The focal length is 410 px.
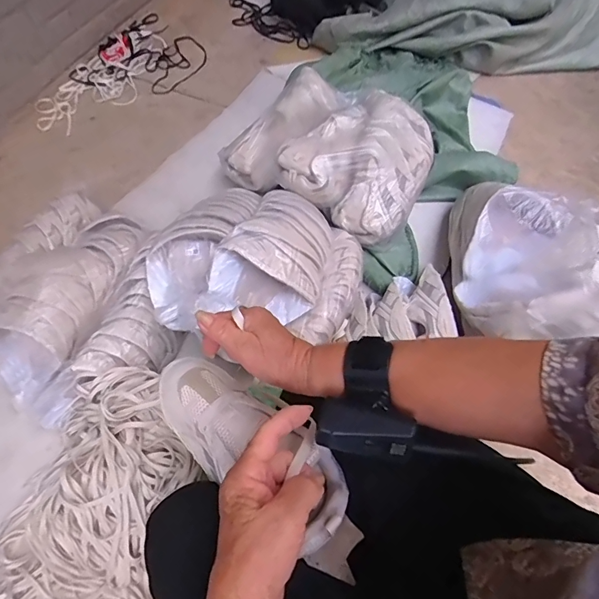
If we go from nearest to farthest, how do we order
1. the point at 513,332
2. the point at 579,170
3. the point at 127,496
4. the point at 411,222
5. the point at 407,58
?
the point at 127,496 < the point at 513,332 < the point at 411,222 < the point at 579,170 < the point at 407,58

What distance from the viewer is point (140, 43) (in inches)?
54.68

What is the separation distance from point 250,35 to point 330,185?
90.3 centimetres

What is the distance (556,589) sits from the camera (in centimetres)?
28.7

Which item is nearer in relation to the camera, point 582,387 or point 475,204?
point 582,387

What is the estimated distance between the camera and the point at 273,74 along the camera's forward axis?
133.0cm

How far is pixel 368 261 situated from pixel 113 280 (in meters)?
0.53

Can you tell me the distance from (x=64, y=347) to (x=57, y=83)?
3.279ft

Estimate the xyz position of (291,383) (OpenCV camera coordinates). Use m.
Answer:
(-0.006, 0.072, 0.350)

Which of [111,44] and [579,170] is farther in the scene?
[111,44]

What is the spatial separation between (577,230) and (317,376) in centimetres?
68.3

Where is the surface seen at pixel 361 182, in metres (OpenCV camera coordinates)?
(0.134, -0.255, 0.899)

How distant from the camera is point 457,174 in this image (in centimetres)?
100.5

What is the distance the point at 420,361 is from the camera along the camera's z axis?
310 mm

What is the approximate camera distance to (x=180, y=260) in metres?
0.77

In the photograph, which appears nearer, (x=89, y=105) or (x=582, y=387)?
(x=582, y=387)

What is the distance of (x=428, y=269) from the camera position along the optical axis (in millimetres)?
885

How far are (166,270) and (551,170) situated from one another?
109.8cm

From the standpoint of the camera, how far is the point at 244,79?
4.432ft

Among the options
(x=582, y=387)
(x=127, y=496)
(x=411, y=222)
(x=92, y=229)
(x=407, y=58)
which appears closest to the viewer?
(x=582, y=387)

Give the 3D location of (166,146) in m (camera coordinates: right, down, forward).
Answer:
(-0.372, -0.430, 1.158)

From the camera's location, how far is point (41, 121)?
1.21 m

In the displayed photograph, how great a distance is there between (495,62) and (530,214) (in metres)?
0.82
